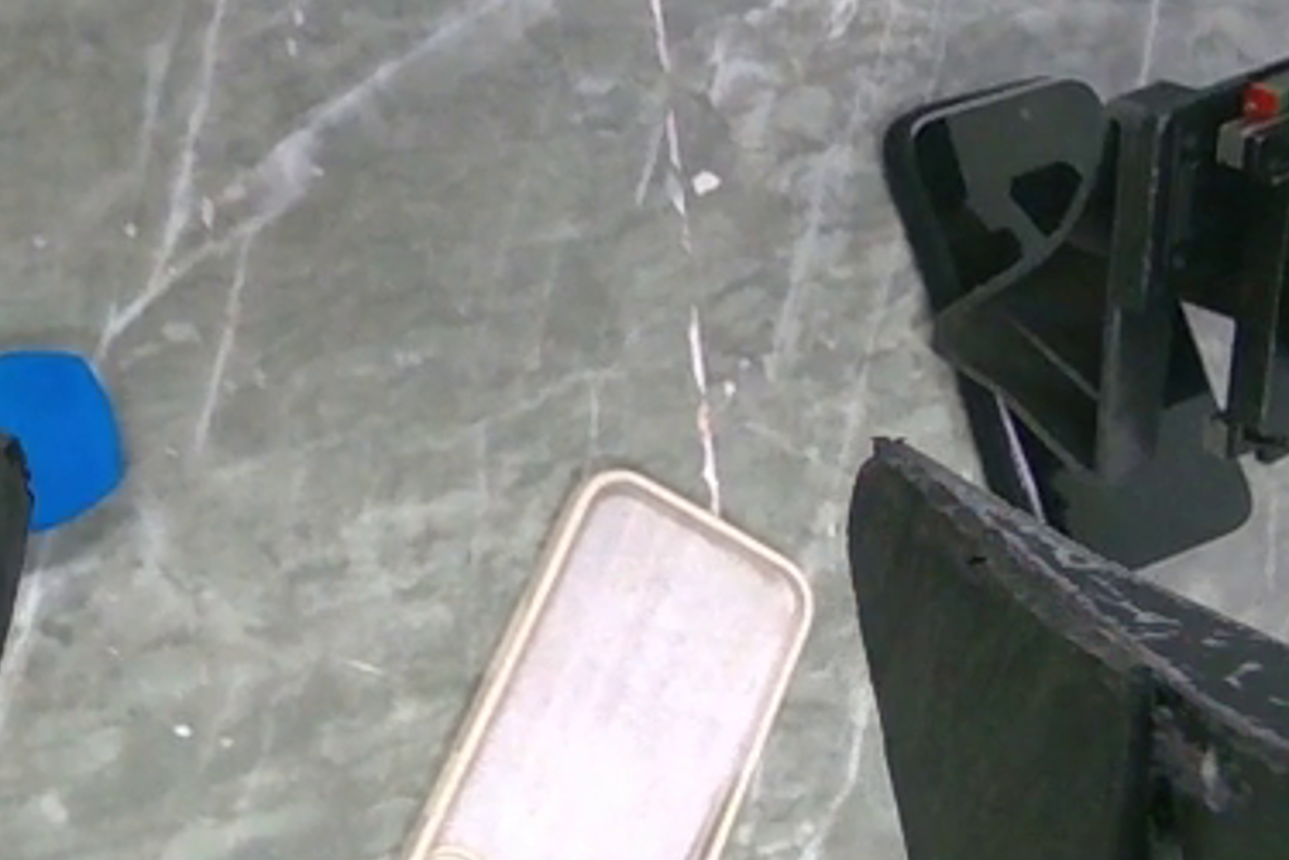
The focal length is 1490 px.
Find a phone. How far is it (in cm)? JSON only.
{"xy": [582, 810], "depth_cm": 38.8}
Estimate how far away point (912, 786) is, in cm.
12.4
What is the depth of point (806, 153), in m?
0.45
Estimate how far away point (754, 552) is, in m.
0.41
